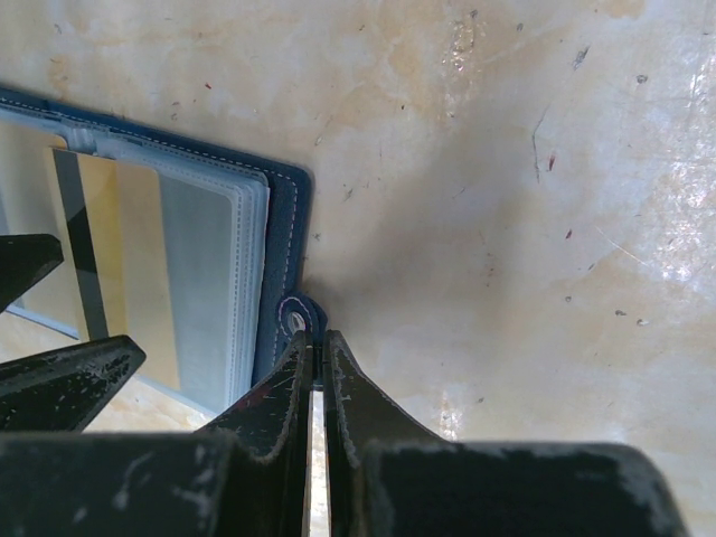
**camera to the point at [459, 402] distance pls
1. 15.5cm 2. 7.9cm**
1

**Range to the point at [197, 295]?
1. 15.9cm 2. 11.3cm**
1

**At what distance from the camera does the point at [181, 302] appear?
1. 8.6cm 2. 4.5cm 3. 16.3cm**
3

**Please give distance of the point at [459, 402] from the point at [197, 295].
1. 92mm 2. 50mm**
1

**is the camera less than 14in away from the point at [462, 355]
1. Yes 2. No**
1

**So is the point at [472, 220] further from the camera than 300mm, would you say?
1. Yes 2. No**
2

